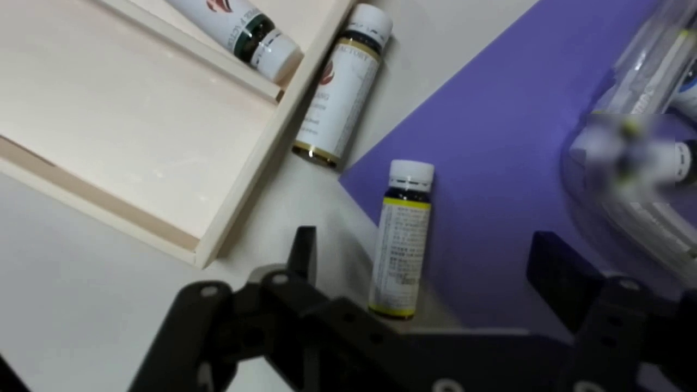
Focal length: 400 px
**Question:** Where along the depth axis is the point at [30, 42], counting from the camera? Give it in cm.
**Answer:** approx. 19.6 cm

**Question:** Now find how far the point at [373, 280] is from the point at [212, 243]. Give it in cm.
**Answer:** approx. 8.2 cm

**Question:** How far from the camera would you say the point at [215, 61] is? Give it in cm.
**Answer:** approx. 20.0 cm

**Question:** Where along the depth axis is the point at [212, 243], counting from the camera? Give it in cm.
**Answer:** approx. 19.3 cm

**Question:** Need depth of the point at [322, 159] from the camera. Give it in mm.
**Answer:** approx. 195 mm

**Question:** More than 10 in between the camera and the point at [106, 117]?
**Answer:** no

